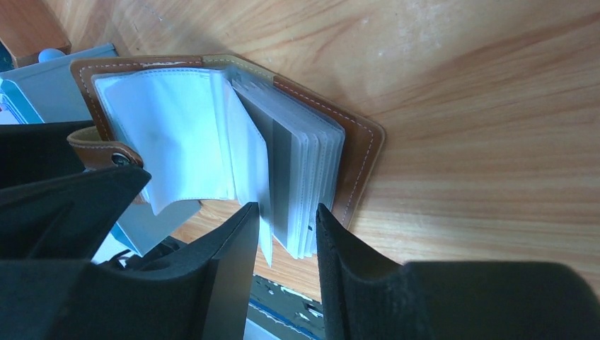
Should the end effector go left or right so it's aligned with the brown cover located at (x=360, y=149)?
Right.

How far is the brown cover located at (x=360, y=149) from me, looking through this camera? In m, please.
0.13 m.

